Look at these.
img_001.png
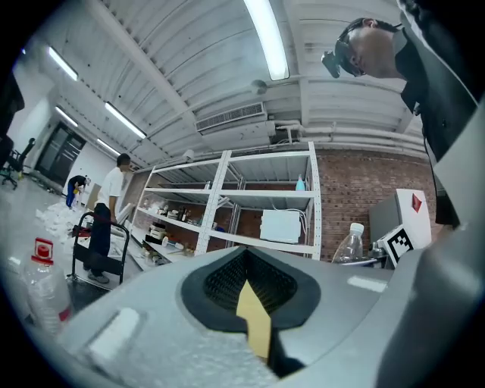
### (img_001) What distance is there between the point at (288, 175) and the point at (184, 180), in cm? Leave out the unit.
202

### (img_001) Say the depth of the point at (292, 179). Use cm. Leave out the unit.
150

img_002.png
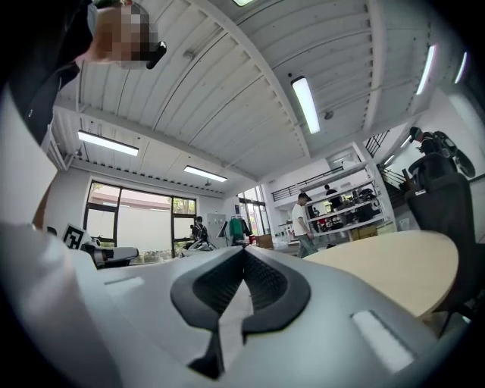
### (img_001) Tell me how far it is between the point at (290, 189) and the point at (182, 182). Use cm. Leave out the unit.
223

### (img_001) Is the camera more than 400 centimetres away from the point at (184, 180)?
no

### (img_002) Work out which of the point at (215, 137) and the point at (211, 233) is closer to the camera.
point at (215, 137)

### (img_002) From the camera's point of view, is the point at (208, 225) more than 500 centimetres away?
no

